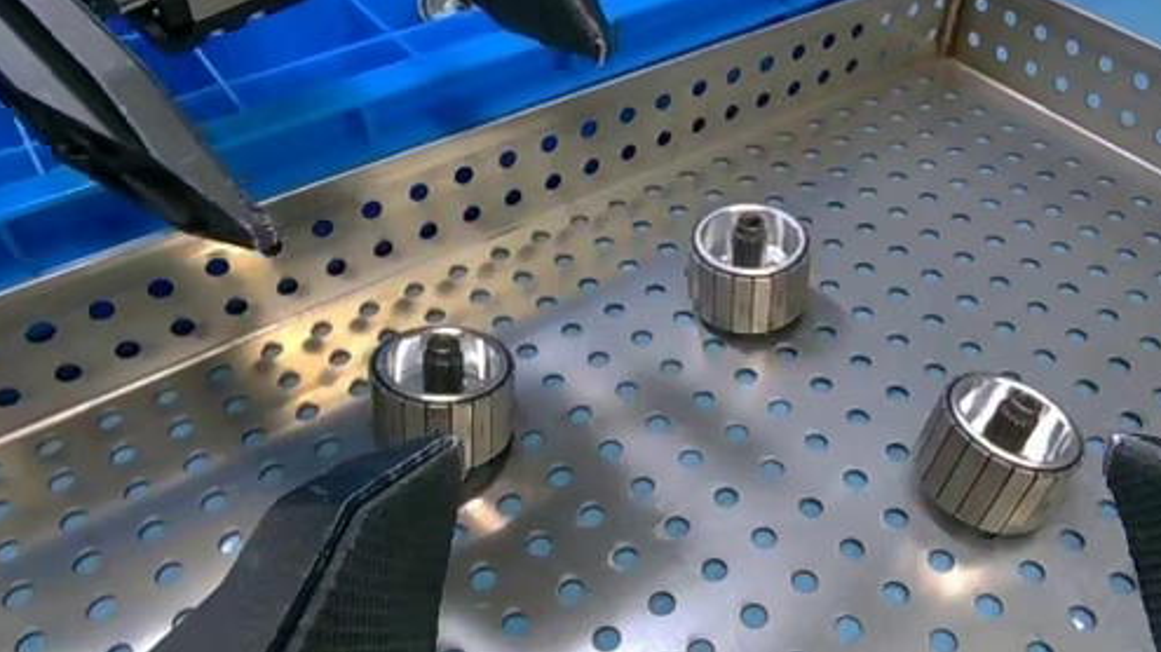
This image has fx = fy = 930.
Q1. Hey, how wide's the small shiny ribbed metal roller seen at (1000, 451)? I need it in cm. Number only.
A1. 3.3

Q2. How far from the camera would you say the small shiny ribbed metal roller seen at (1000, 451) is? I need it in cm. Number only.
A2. 20.8

